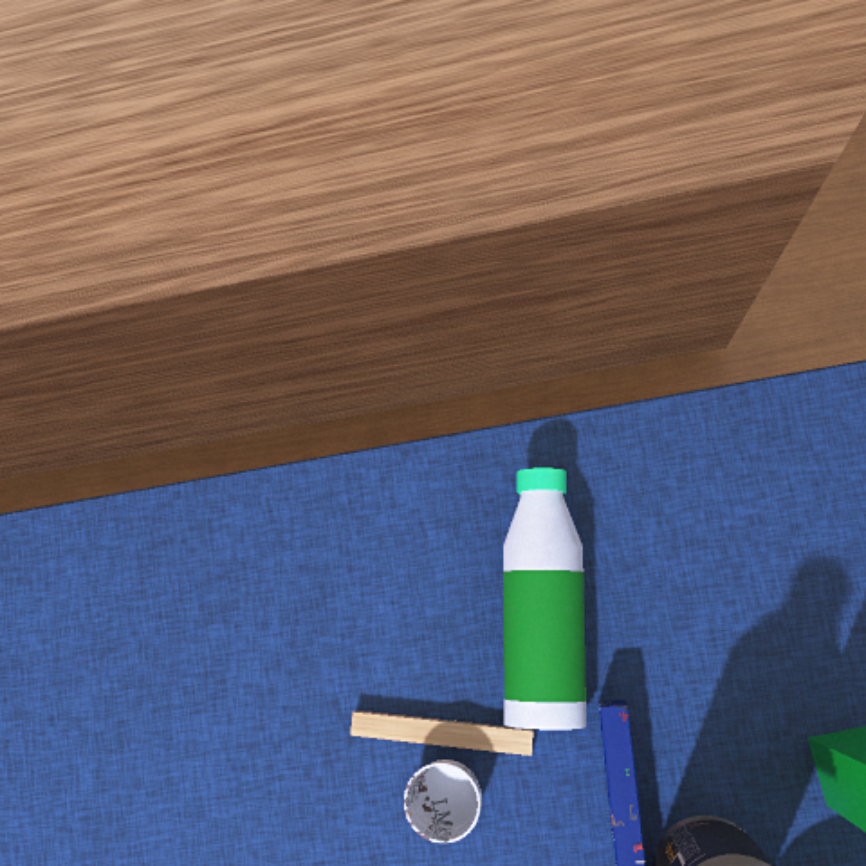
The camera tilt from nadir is 12°.
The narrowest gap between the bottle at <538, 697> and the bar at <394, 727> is 4 mm.
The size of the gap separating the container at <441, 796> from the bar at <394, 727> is 8 mm.
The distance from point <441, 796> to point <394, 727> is 50 mm.
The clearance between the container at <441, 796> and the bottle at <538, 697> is 35 mm.
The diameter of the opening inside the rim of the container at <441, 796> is 42 mm.
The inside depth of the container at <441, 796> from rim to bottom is 36 mm.
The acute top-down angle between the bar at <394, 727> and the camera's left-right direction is 5°.
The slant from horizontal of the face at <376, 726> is 1°.
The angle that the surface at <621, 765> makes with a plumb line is 90°.
